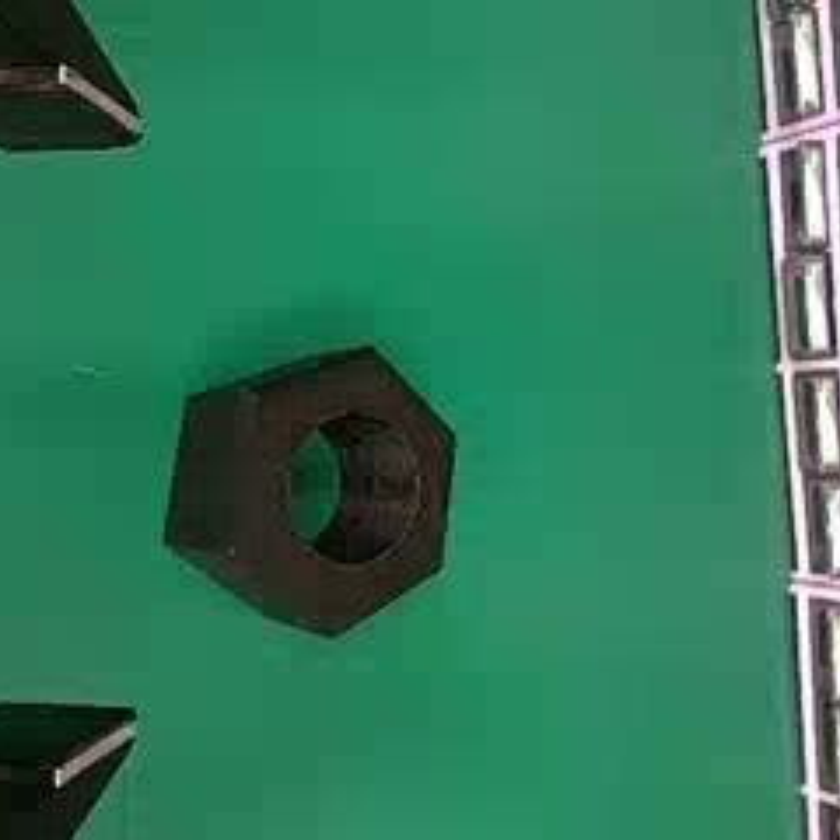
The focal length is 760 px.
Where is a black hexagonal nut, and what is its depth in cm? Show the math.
Pixel: (323, 582)
Edge pixels: (176, 471), (447, 503)
Size in pixels = √((447 − 176)² + (503 − 471)²) = 273 px
True size ≈ 9.2 cm
Depth = focal length × true size ÷ size in pixels = 760 × 9.2 ÷ 273 = 25.6 cm
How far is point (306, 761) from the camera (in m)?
0.290
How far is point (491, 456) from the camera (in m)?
0.361
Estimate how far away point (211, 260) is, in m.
0.269
